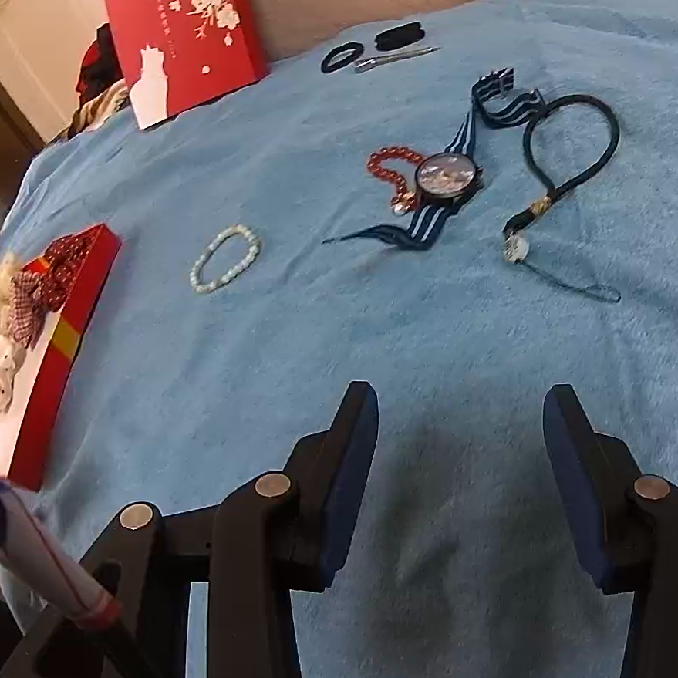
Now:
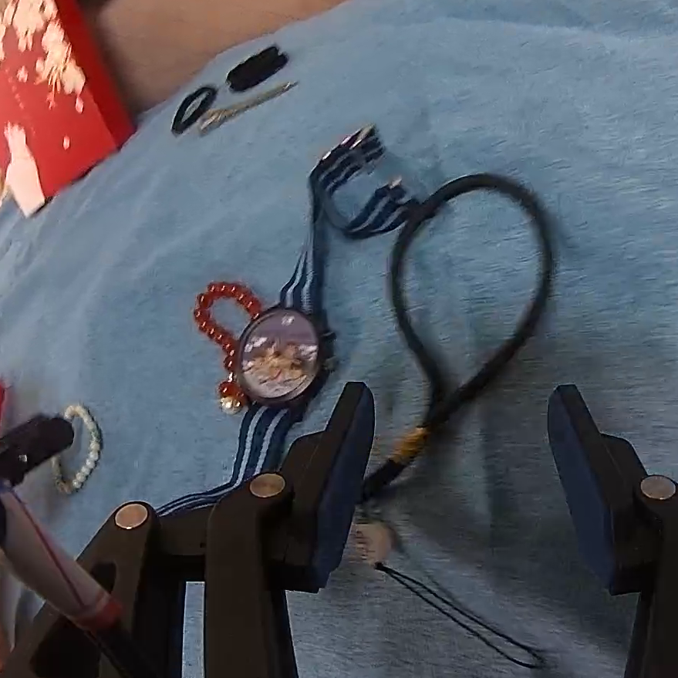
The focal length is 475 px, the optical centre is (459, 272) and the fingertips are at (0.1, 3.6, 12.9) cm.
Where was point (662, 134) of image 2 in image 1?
out of view
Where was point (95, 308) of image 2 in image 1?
[259, 168]
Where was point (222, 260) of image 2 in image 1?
[394, 135]
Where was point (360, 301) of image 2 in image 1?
[500, 155]
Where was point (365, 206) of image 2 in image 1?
[507, 106]
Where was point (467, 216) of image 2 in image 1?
[571, 114]
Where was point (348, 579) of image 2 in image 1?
[495, 275]
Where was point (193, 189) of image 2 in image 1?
[358, 100]
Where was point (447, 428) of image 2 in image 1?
[559, 202]
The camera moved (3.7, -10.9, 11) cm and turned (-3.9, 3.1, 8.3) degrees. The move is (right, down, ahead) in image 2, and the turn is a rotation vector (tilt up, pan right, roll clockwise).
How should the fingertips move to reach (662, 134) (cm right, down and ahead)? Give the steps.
Match in image 1: out of view, so can't triangulate
Estimated depth ≈ 16.4 cm
Right of the camera ≈ 7.8 cm
Down from the camera ≈ -5.3 cm
Offset = (right, down, depth) - fingertips = (7.8, -5.3, 16.4) - (0.1, 3.6, 12.9) = (7.7, -8.9, 3.5) cm
Between the fingers? no
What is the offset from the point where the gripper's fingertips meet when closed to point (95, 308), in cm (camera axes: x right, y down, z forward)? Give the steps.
Match in image 1: (259, 168)
Lens distortion: too large to triangulate
Estimated depth ≈ 24.3 cm
Right of the camera ≈ -23.9 cm
Down from the camera ≈ 2.3 cm
Offset = (right, down, depth) - fingertips = (-23.9, 2.3, 24.3) - (0.1, 3.6, 12.9) = (-24.0, -1.3, 11.4) cm
Between the fingers? no
